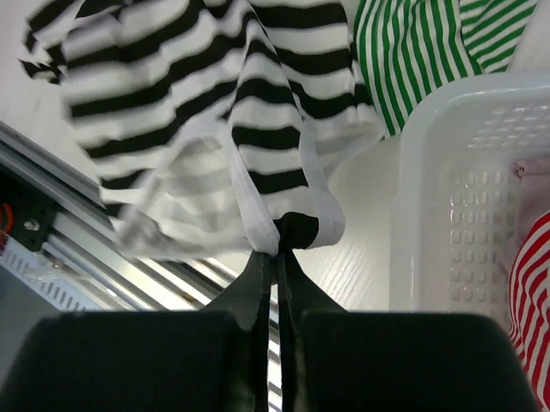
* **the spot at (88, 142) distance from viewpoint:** 31 cm
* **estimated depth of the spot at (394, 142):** 28 cm
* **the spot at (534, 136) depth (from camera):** 22 cm
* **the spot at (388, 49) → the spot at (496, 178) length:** 13 cm
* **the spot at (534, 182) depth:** 24 cm
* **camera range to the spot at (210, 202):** 28 cm
